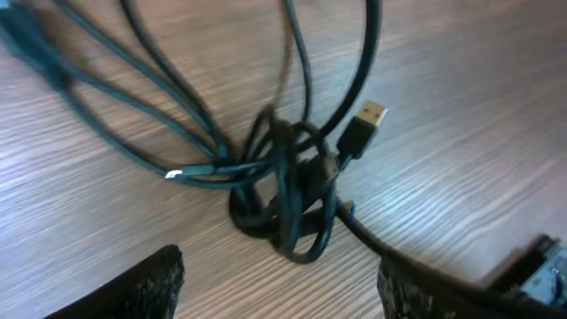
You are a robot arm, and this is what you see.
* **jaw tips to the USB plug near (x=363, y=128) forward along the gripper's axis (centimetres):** 7.1
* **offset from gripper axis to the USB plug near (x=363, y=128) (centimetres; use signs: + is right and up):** [4.2, 2.1]
